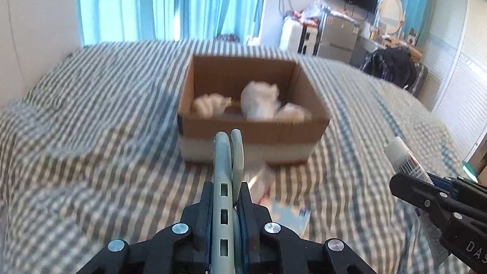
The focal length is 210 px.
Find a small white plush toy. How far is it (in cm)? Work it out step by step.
Location: (261, 104)
Opposite edges: (240, 101), (278, 101)
Span in pixels = 278 - 240 = 38 px
Physical span ≈ 7.2 cm
Depth = focal length × physical span / span in pixels = 210 × 7.2 / 38 = 39.8 cm
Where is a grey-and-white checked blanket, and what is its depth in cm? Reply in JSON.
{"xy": [78, 166], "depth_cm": 28.5}
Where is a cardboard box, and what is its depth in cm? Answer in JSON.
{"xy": [272, 143], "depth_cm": 29.2}
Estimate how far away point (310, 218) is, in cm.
26.7
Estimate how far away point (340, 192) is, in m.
0.295
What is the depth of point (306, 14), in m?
1.700
